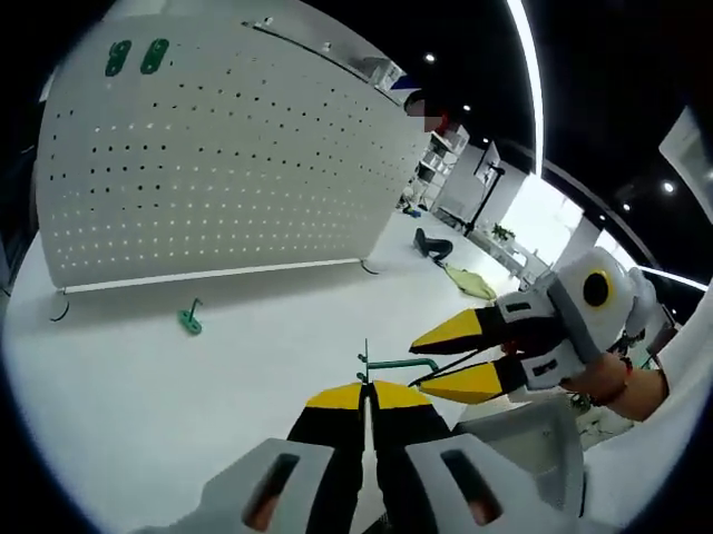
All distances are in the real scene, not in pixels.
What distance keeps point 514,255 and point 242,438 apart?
393.7cm

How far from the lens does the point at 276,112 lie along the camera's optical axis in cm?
24.6

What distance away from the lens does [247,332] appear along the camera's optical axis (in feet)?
0.962

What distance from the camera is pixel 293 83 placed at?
228 mm

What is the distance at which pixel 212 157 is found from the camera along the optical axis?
22.9cm

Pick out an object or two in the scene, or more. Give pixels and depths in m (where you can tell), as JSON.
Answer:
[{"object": "loose green hook", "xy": [189, 320], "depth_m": 0.245}, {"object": "white pegboard", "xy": [223, 168], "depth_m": 0.250}, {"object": "green hook assembly", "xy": [392, 364]}, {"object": "table", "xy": [166, 412]}]

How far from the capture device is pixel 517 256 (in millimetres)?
3378

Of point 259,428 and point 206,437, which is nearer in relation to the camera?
point 206,437

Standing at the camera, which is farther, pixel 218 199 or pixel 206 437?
pixel 218 199

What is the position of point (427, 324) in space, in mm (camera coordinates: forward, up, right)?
(510, -118, 146)

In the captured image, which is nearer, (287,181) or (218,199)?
(218,199)

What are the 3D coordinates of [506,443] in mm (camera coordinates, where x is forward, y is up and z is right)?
(209, -231, 194)

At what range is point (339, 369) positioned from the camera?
313 millimetres

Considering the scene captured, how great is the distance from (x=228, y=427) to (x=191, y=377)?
0.241ft

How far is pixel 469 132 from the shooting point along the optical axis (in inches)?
171.81

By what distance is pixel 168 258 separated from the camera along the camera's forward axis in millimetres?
264

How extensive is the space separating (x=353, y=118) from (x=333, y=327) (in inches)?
13.75

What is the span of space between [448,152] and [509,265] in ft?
9.225
